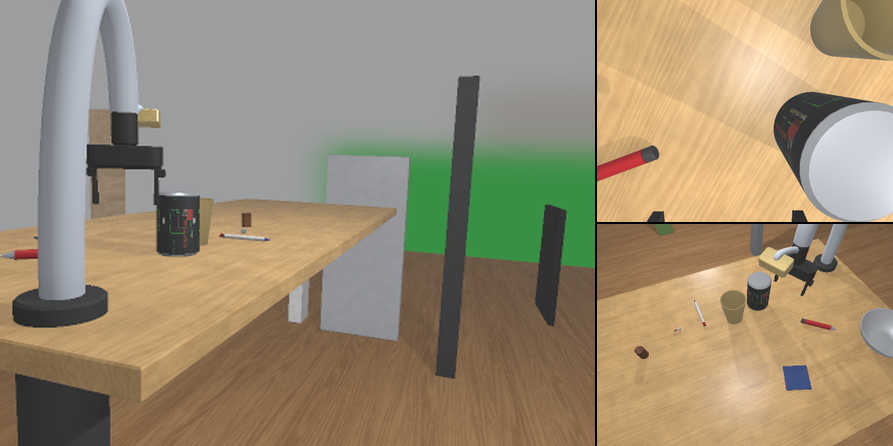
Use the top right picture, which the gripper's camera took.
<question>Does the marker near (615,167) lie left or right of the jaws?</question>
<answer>left</answer>
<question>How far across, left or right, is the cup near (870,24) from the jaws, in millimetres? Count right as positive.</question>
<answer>127</answer>
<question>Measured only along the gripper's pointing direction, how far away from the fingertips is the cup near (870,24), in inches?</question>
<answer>3.3</answer>
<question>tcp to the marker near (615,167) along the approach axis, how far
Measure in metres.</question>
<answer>0.074</answer>
